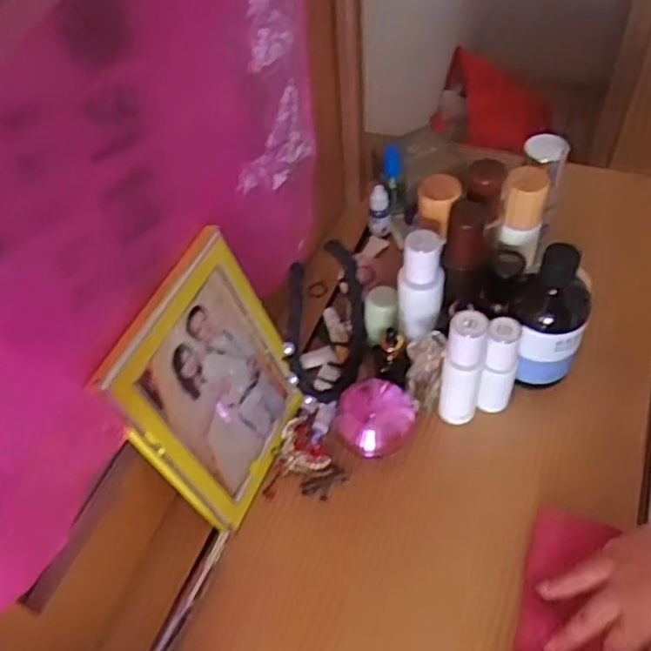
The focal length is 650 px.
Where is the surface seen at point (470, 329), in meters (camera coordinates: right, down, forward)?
(0.121, 0.003, 0.540)

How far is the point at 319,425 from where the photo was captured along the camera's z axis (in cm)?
63.3

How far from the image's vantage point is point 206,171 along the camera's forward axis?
21.73 inches

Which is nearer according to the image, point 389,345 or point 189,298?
point 189,298

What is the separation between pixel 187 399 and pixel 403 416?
0.21 metres

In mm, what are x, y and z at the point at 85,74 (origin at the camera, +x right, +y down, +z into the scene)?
(-136, -142, 366)

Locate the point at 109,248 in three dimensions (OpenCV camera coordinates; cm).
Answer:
(-14.0, -5.0, 42.0)

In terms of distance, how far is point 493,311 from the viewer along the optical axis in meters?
0.66

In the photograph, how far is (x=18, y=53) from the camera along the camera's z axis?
31.5 cm

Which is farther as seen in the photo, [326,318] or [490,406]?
[326,318]

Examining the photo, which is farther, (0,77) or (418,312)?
(418,312)

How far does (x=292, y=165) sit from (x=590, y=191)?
16.71 inches

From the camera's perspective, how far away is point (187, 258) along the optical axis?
1.663ft

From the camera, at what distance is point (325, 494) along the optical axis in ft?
1.97

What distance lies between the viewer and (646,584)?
0.45 m

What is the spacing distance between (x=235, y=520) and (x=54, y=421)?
0.794 feet

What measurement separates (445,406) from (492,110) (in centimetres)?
122.8

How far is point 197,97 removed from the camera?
513mm

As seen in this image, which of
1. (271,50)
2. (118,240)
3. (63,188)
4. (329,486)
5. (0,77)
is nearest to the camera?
(0,77)

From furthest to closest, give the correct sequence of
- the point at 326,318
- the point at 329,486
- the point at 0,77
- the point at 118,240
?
1. the point at 326,318
2. the point at 329,486
3. the point at 118,240
4. the point at 0,77

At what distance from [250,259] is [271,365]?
0.10m

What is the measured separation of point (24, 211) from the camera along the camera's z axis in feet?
1.15

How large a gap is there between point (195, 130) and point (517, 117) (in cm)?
135.4
